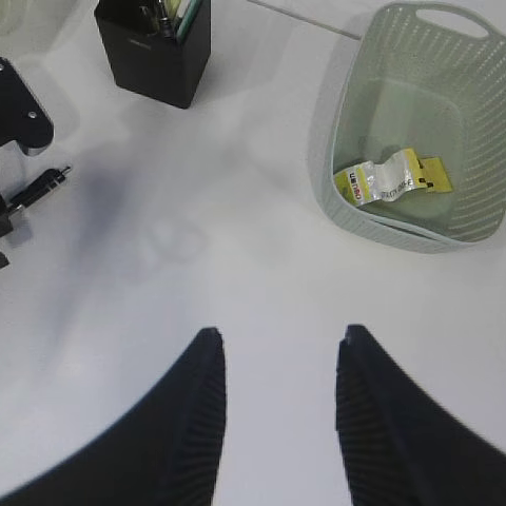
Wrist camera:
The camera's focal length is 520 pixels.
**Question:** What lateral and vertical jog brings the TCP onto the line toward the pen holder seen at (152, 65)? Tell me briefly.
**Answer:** Correction is 10.3 centimeters to the left and 1.9 centimeters up.

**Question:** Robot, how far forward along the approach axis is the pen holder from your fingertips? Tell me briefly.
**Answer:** Estimated 37.1 centimeters.

